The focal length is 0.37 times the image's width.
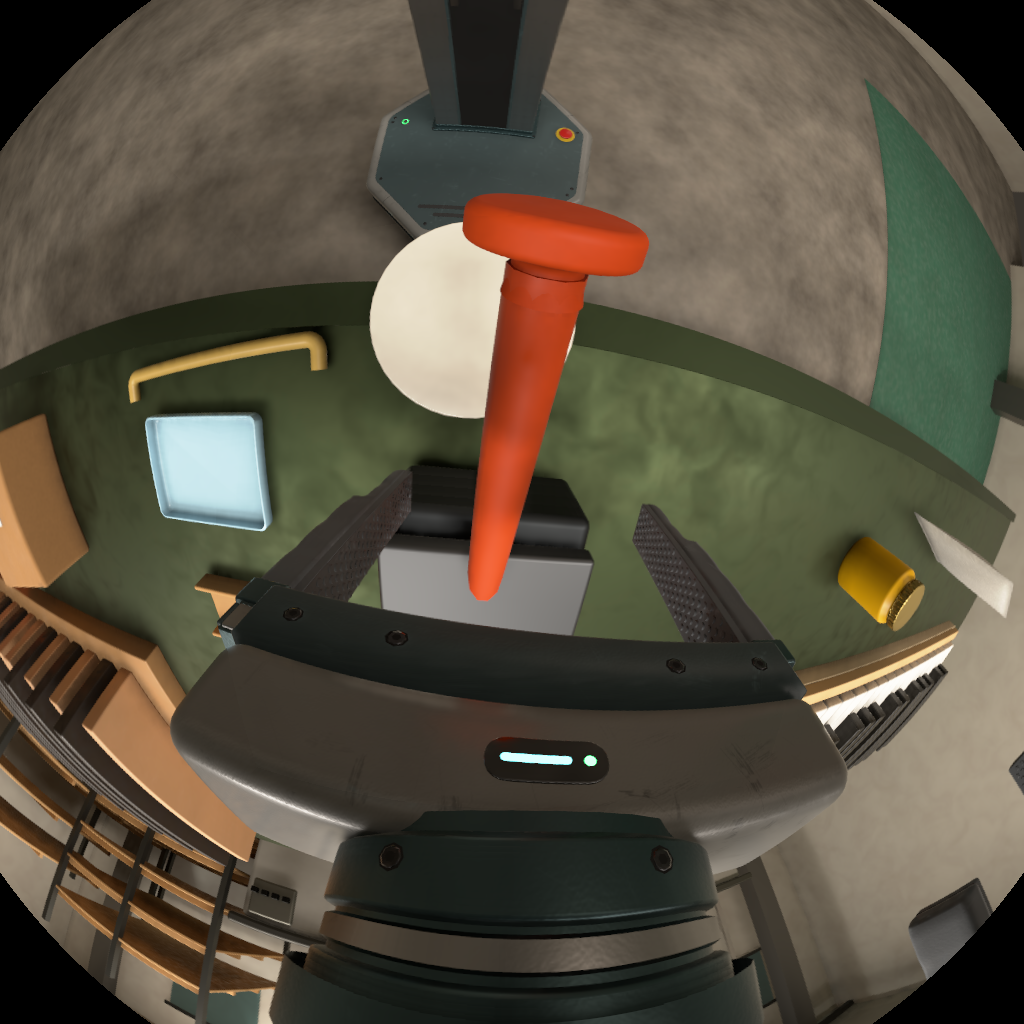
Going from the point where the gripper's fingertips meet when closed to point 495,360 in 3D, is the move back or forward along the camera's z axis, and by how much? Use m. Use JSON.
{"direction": "back", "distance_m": 0.084}

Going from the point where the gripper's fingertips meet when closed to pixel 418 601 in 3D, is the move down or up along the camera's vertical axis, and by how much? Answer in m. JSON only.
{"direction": "down", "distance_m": 0.071}

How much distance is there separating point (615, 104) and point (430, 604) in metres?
1.560

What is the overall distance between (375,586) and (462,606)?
0.184 meters

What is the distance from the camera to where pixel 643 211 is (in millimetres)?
894

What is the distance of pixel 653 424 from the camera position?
35.7 cm

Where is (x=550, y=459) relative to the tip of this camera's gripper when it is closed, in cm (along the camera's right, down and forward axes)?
(3.0, -4.9, 15.8)

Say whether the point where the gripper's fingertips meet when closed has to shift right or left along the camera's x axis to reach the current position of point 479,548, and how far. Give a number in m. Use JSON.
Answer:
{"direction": "left", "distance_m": 0.027}

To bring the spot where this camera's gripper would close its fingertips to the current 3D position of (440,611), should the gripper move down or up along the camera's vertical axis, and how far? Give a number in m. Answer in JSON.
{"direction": "down", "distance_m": 0.080}

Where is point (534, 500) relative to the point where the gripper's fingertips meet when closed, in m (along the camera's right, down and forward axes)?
(0.011, -0.007, 0.101)

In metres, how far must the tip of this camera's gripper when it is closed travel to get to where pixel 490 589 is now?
0.082

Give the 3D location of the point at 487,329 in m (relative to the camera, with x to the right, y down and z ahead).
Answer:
(-0.020, -0.147, 0.279)

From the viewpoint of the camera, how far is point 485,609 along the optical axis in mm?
283

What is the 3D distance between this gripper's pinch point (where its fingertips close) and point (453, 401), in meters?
0.143

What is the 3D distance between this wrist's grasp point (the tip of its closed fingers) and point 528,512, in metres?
0.078

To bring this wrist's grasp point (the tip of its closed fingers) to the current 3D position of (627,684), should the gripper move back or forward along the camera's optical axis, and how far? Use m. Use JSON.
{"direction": "back", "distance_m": 0.143}

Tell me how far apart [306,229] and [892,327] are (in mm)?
2561

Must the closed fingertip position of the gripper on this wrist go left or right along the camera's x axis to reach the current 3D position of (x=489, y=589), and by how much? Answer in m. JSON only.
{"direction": "left", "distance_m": 0.024}

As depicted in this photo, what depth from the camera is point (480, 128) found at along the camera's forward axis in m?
0.575

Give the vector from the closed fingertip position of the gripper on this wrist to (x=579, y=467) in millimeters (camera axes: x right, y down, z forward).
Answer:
(60, -42, 164)
